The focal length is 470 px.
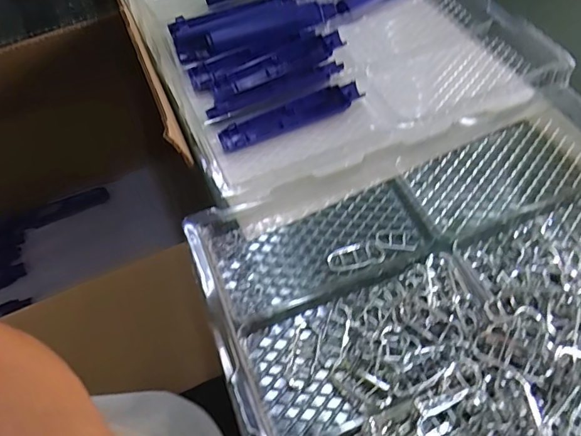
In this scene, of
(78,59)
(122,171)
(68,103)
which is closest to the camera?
(78,59)

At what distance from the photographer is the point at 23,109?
72.3cm

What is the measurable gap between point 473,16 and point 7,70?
0.639 meters

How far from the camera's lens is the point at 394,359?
0.370 metres

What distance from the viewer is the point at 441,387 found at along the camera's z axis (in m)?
0.342

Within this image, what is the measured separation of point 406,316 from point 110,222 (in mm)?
690

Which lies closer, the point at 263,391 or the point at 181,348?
the point at 263,391

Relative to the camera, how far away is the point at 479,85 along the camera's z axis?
21.45 inches

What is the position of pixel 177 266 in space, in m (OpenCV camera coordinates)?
(-0.139, 0.059, 0.575)

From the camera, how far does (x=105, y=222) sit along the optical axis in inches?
35.72

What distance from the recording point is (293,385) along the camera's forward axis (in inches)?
14.70

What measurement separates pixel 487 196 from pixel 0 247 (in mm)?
848

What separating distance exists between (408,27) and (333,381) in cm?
48.0

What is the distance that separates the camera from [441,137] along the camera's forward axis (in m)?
0.492

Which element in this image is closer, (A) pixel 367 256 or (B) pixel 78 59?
(A) pixel 367 256

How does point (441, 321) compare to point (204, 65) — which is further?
point (204, 65)

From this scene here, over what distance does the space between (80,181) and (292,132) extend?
55.1 cm

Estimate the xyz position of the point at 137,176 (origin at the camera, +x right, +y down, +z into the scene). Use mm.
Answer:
(-304, -82, 925)

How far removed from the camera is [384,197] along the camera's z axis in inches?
18.50

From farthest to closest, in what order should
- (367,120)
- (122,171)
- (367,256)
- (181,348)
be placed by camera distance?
(122,171) > (181,348) > (367,120) > (367,256)

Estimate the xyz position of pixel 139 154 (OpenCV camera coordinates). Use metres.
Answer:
(-0.293, -0.122, 0.901)

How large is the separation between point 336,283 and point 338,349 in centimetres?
5.8

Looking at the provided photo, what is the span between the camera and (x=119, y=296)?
574mm
